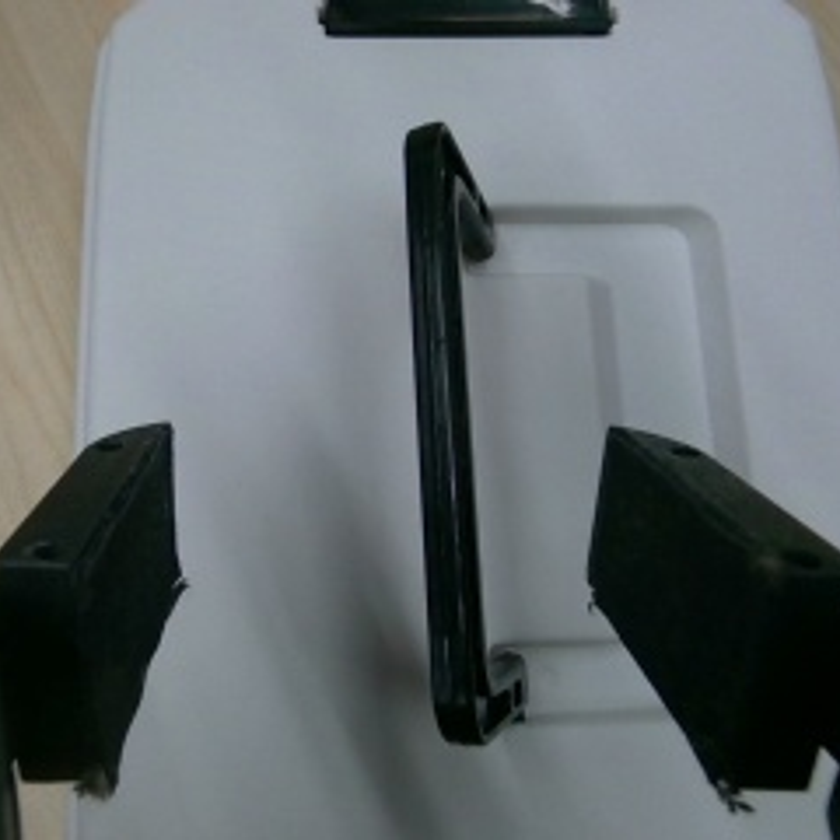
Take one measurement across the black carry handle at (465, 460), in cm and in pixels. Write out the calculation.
Physical span ≈ 10.3 cm
Edges: (448, 133), (481, 742)
Span in the image = √((481 − 448)² + (742 − 133)²) = 610 px
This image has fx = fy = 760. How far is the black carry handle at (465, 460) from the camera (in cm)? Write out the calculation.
Depth = focal length × physical span / span in the image = 760 × 10.3 / 610 = 12.8 cm
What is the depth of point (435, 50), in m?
0.185
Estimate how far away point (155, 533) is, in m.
0.091
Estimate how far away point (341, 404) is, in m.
0.168
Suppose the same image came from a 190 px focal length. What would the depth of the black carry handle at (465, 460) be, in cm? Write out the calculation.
Depth = focal length × physical span / span in the image = 190 × 10.3 / 610 = 3.2 cm
